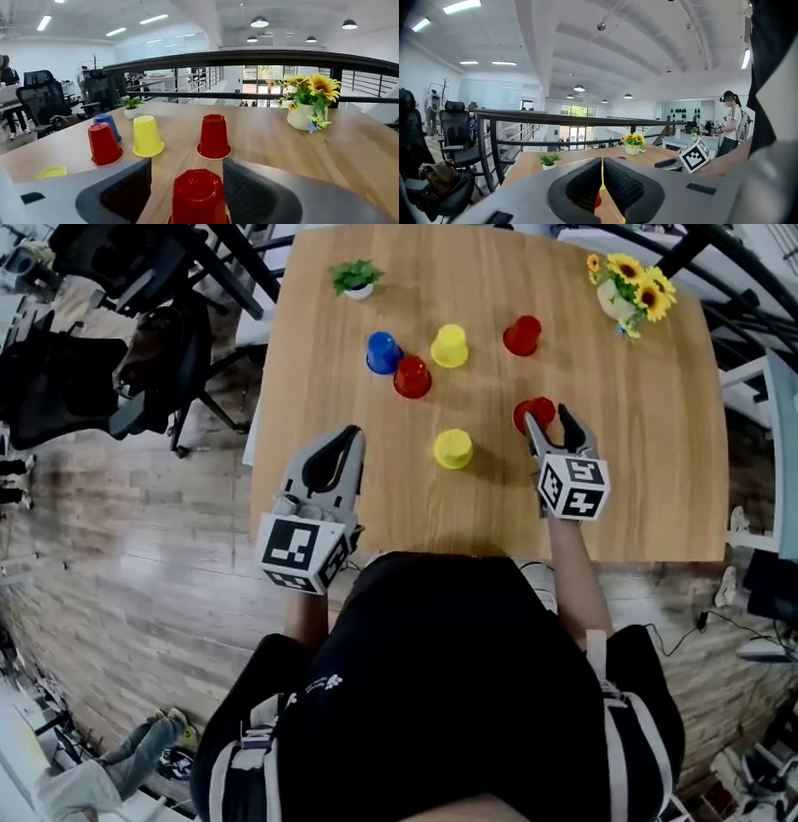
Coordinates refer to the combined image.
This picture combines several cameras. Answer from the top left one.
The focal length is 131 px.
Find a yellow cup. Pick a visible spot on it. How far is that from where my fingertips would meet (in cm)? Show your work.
Where the fingertips would meet: at (179, 158), depth: about 10.7 cm
Yellow cup: at (147, 137), depth: about 27.1 cm
Ahead = object depth - fingertip depth = 27.1 - 10.7 = 16.4 cm
Right of the fingertips: about -7.9 cm
Down from the fingertips: about 3.5 cm
Distance = sqrt(ahead^2 + right^2 + down^2) = sqrt(16.4^2 + (-7.9)^2 + 3.5^2) = 18.5 cm
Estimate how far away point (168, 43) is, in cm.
546.3
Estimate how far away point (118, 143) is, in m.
0.322
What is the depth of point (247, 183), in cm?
6.3
